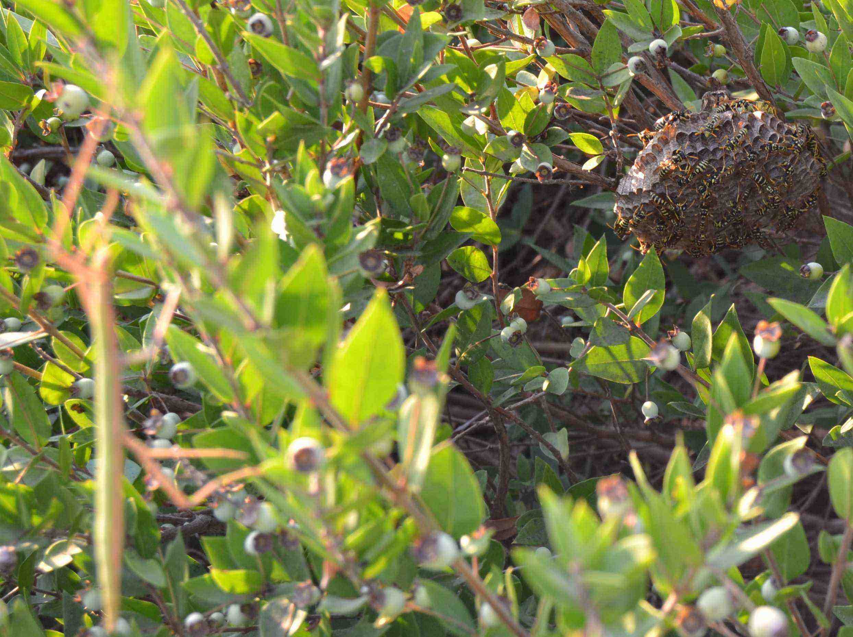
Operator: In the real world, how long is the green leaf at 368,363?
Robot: Around 3.8 cm, longest side.
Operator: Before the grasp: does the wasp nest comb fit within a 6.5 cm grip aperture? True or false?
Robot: false
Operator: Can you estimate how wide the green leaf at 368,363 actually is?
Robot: I'd estimate 2.0 cm.
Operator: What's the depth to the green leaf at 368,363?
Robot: Looks like 35.5 cm.
